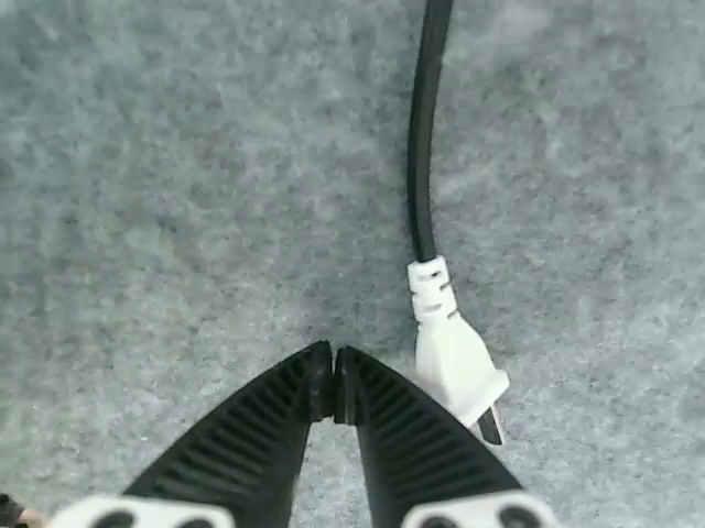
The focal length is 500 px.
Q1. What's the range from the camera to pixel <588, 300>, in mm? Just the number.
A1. 136

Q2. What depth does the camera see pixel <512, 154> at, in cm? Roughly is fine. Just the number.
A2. 12

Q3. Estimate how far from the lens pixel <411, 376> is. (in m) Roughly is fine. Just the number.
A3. 0.14

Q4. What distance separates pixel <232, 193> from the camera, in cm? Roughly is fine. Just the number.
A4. 11

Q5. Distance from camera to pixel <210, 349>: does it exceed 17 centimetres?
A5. no

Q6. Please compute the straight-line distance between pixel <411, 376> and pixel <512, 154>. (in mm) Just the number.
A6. 65

